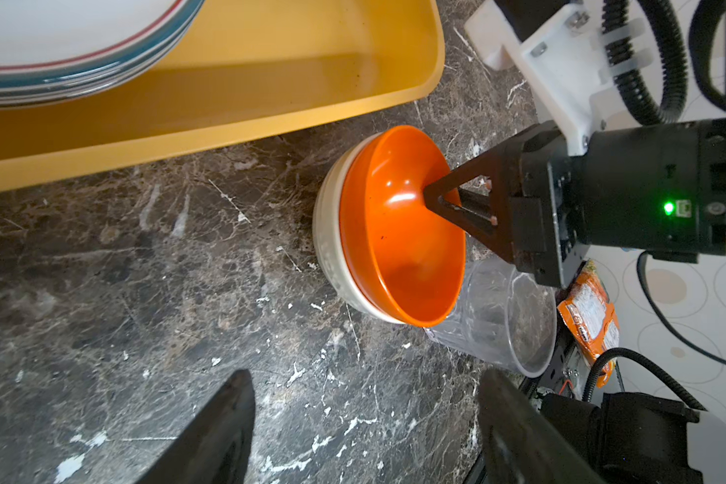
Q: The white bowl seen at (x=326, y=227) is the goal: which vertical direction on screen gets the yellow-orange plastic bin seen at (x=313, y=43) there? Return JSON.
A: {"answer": "down"}
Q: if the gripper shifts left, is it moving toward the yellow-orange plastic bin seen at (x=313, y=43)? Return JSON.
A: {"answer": true}
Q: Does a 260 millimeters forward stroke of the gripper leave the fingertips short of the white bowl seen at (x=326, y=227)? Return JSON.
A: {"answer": false}
